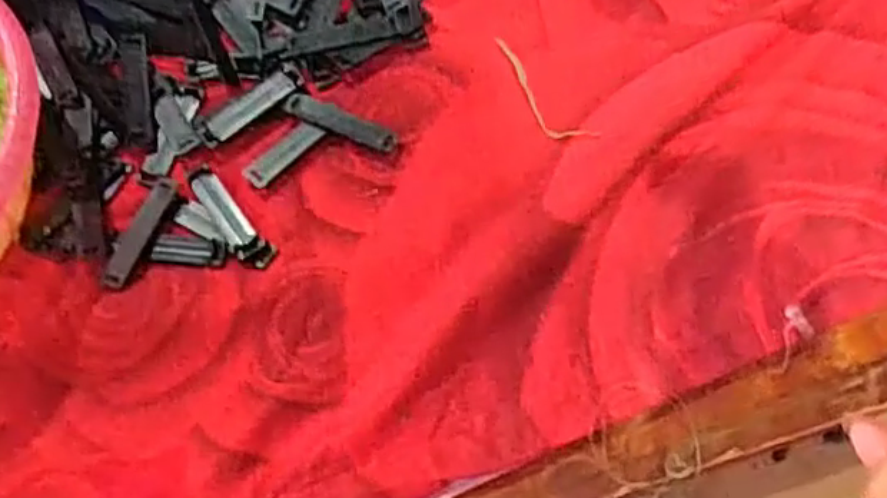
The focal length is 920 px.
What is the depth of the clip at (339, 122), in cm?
35.9
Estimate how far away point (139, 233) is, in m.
0.337
